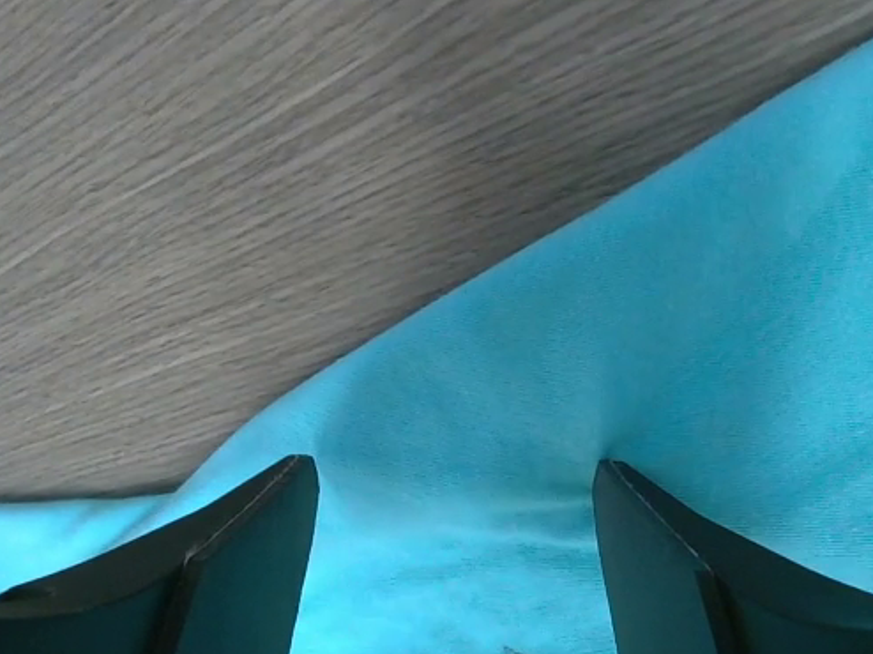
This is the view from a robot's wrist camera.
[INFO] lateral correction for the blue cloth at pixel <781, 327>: right
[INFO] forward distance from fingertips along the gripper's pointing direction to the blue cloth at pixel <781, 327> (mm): 9
